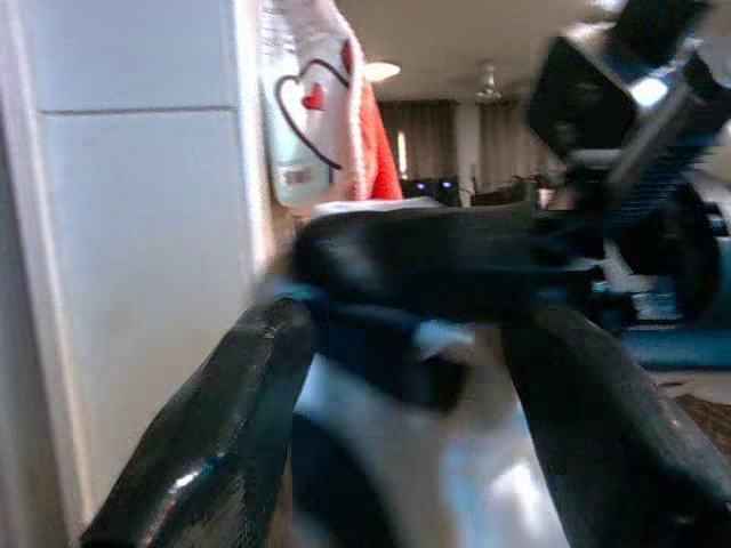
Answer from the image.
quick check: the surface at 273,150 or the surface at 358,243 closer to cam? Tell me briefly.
The surface at 358,243 is closer to the camera.
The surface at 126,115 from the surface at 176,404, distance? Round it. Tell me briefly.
~38 centimeters
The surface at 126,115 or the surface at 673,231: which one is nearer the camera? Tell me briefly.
The surface at 673,231 is nearer.
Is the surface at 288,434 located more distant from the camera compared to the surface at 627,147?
no
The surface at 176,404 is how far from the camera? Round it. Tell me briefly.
I'd estimate 7 centimeters.
